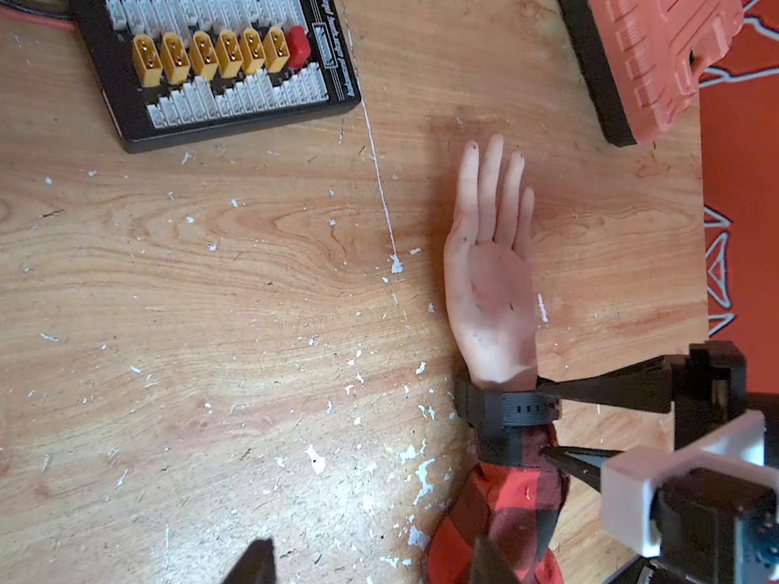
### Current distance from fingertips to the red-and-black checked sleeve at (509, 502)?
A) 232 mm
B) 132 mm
A

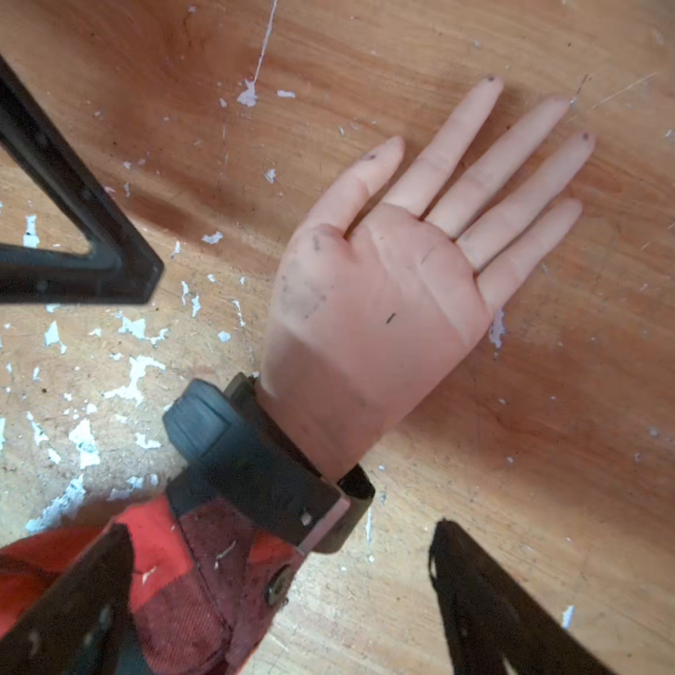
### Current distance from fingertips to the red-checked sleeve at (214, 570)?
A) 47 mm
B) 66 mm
A

